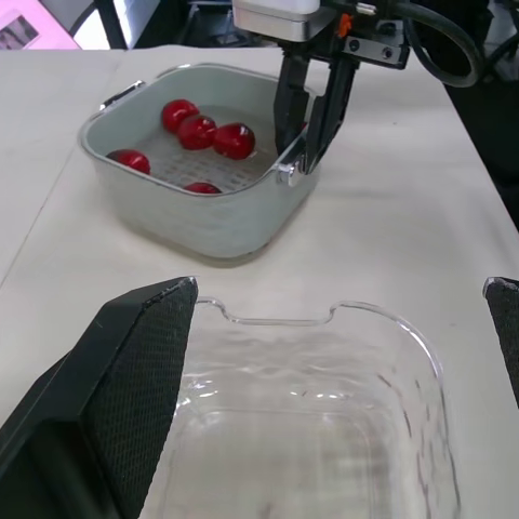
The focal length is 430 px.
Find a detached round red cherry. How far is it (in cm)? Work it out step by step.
Position in the image: (235, 140)
Endpoints: (214, 141), (254, 141)
Apparent span = 254 - 214 = 40 px
Real span ≈ 3.1 cm
Depth = focal length * real span / apparent span = 430 * 3.1 / 40 = 33.3 cm
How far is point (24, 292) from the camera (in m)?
0.293
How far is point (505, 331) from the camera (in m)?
0.092
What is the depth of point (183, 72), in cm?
35.1
